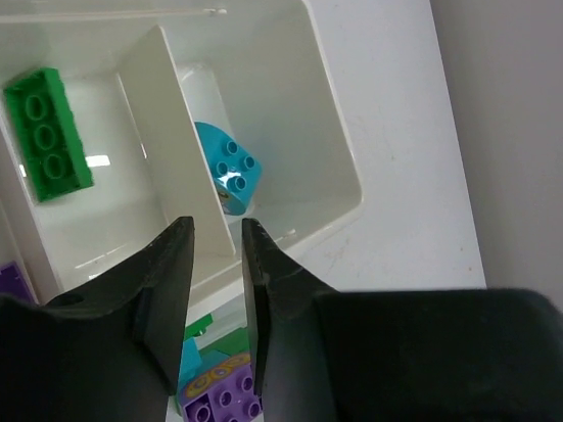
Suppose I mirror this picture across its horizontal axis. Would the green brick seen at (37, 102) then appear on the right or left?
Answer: left
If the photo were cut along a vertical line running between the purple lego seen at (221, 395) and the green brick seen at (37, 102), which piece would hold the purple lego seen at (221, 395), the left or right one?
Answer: right
